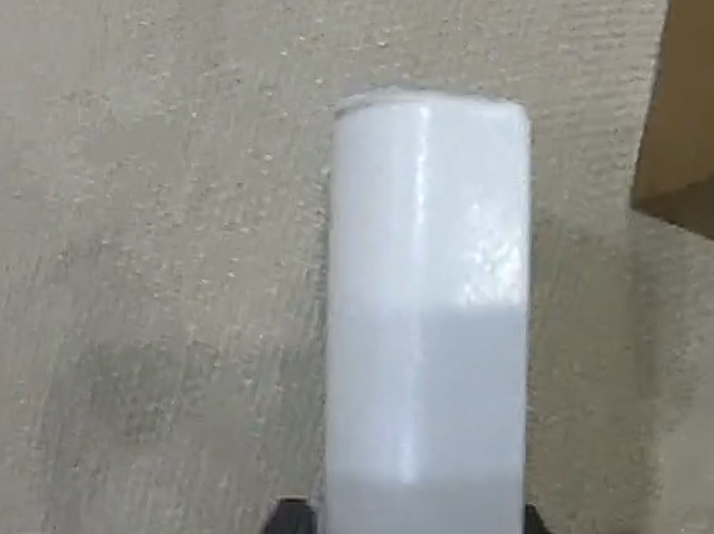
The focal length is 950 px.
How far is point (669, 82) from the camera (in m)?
0.198
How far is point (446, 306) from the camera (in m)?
0.124
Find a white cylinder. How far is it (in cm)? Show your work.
Position in the image: (426, 339)
Edges: (325, 427), (525, 434)
Size in pixels = √((525 - 325)² + (434 - 427)²) = 200 px
True size ≈ 2.7 cm
Distance = focal length · true size / size in pixels = 950 · 2.7 / 200 = 12.8 cm
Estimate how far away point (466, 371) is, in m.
0.124
